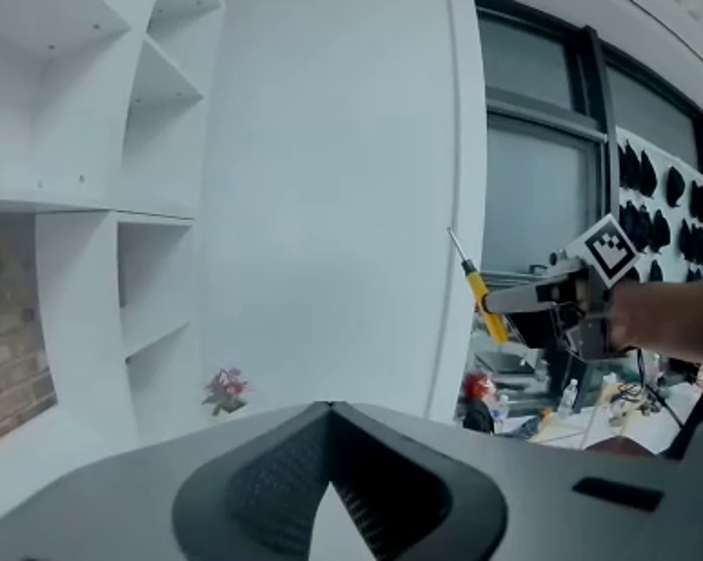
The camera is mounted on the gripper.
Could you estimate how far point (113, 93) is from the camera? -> 295 mm
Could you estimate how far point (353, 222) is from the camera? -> 820 mm
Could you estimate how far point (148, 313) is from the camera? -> 619 mm
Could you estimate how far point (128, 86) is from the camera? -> 308 mm
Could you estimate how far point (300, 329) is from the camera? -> 859 mm
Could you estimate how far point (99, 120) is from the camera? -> 299 mm
